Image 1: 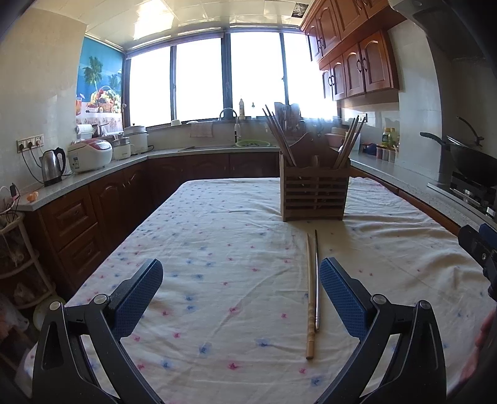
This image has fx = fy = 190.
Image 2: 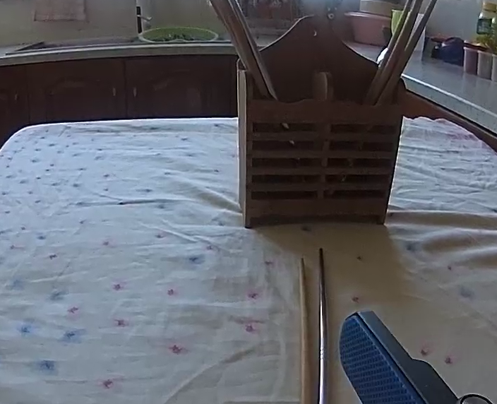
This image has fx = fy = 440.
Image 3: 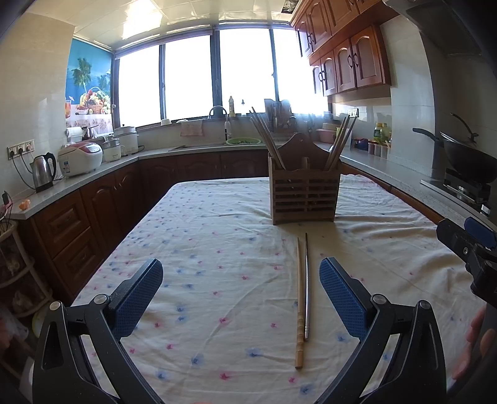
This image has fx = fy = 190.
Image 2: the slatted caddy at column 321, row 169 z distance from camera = 38.0 cm
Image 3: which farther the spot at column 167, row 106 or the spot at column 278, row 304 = The spot at column 167, row 106
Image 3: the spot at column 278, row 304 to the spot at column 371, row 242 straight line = 23.0 cm
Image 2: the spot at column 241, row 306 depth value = 29.1 cm
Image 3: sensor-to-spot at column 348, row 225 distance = 36.3 cm
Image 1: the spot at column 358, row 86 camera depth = 99.9 cm
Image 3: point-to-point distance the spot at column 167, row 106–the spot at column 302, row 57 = 162.0 cm
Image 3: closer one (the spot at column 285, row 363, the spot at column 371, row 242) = The spot at column 285, row 363
